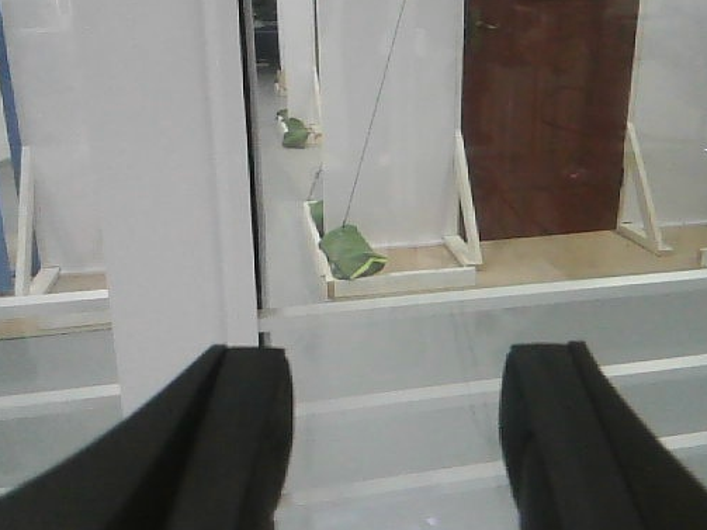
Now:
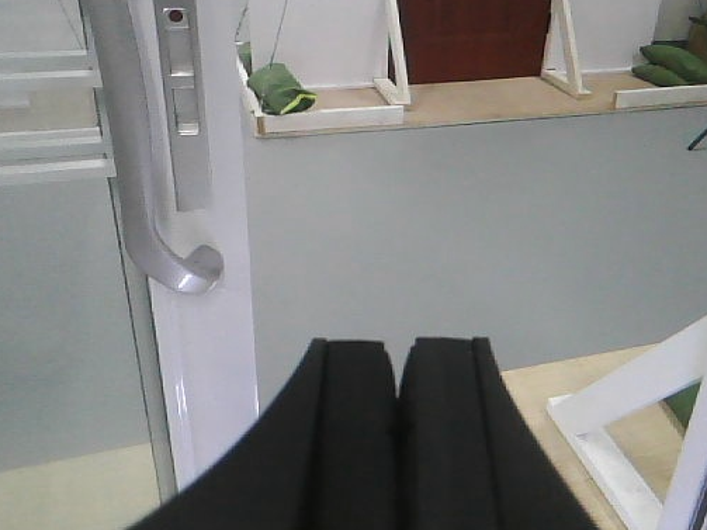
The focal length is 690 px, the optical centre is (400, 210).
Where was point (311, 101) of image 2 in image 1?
[381, 265]
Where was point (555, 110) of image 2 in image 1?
[635, 268]
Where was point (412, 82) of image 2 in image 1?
[483, 239]
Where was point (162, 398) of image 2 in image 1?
out of view
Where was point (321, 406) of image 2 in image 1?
on the gripper
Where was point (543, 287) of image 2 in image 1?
hidden
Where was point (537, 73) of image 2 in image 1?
[613, 228]
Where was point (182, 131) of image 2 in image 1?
hidden
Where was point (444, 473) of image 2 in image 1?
on the gripper
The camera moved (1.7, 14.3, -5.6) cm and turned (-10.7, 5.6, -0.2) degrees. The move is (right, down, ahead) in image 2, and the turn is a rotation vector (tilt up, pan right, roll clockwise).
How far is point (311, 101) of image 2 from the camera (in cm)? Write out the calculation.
Same point in image 1: (381, 265)
Lens distortion: small
Corrected for the turn = (381, 265) rotated by (10.7, -5.6, 0.2) degrees = (313, 135)
Disparity in y = 135 - 101 = 34 px
Pixels from centre = 135 - 210 = -75 px
Depth = (focal length × move down - pixels from centre × move ahead) / disparity = (690 × 14.3 - (-75) × (-5.6)) / 34 = (9867 - 420) / 34 = 9447 / 34 = 277.9 cm
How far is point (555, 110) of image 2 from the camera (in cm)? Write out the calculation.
Same point in image 1: (635, 268)
Lens distortion: small
Corrected for the turn = (635, 268) rotated by (10.7, -5.6, 0.2) degrees = (562, 140)
Disparity in y = 140 - 110 = 30 px
Pixels from centre = 140 - 210 = -70 px
Depth = (focal length × move down - pixels from centre × move ahead) / disparity = (690 × 14.3 - (-70) × (-5.6)) / 30 = (9867 - 392) / 30 = 9475 / 30 = 315.8 cm
